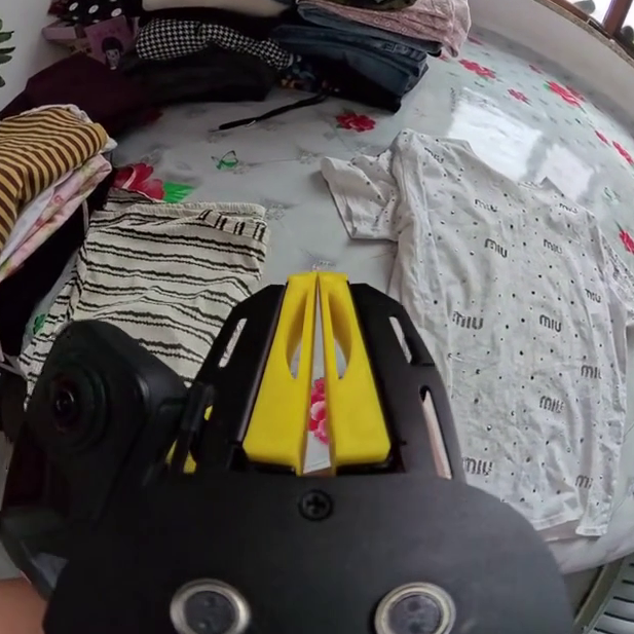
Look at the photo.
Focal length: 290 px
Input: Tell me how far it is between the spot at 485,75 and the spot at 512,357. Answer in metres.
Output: 1.001 metres
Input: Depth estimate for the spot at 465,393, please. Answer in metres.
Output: 0.331 metres
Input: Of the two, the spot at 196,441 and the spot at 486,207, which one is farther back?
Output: The spot at 486,207
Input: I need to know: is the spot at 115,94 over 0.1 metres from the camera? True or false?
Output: True
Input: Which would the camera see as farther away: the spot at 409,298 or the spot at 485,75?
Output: The spot at 485,75
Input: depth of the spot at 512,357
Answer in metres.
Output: 0.346 metres
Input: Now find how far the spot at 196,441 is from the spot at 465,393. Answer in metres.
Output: 0.349 metres
